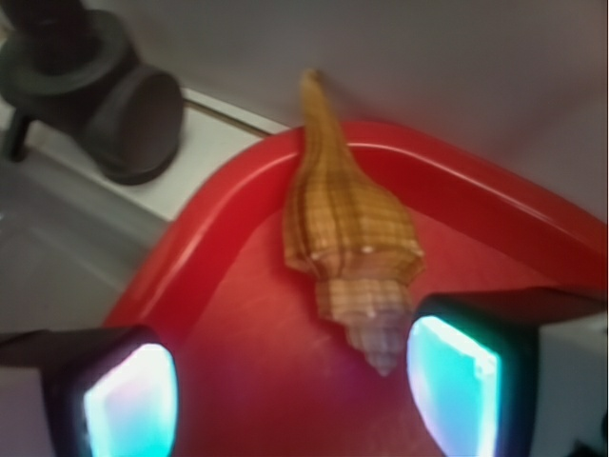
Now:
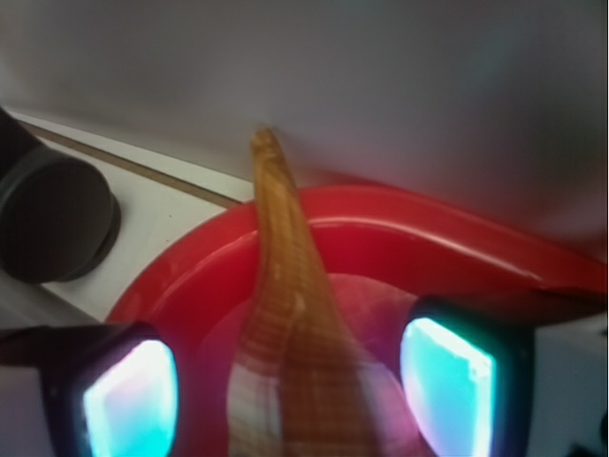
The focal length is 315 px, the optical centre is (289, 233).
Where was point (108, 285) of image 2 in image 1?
[171, 193]
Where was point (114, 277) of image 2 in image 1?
[177, 188]
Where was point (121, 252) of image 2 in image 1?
[182, 171]
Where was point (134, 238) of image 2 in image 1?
[193, 161]
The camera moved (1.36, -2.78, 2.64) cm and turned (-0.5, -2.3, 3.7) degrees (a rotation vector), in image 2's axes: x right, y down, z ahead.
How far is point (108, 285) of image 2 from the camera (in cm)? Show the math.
Same point in image 1: (171, 193)
Lens distortion: small
With the camera's turn undone = (171, 193) rotated by (0.5, 2.3, -3.7) degrees = (183, 198)
Parallax in y = 198 - 285 = -87 px
Pixels from centre = 198 - 233 = -35 px
Depth = (focal length × move down - pixels from centre × move ahead) / parallax = (315 × (-2.78) - (-35) × 2.64) / (-87) = (-875.7 - (-92.4)) / (-87) = -783.3 / (-87) = 9.0 cm
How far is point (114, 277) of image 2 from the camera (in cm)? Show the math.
Same point in image 1: (177, 188)
Lens distortion: small
With the camera's turn undone = (177, 188) rotated by (0.5, 2.3, -3.7) degrees = (188, 193)
Parallax in y = 193 - 277 = -84 px
Pixels from centre = 193 - 233 = -40 px
Depth = (focal length × move down - pixels from centre × move ahead) / parallax = (315 × (-2.78) - (-40) × 2.64) / (-84) = (-875.7 - (-105.6)) / (-84) = -770.1 / (-84) = 9.2 cm
